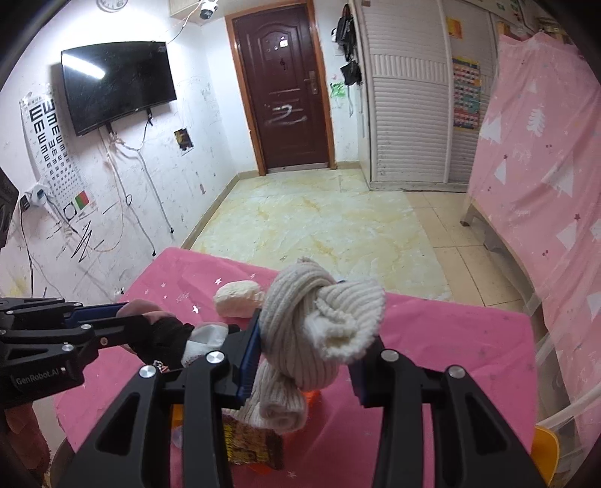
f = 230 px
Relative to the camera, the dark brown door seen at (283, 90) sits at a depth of 198 centimetres.
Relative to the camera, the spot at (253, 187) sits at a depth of 242 centimetres.
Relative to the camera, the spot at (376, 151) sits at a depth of 175 centimetres.
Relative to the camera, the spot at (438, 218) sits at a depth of 157 centimetres.
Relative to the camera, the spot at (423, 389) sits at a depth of 6 centimetres.
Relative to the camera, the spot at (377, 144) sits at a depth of 171 centimetres.
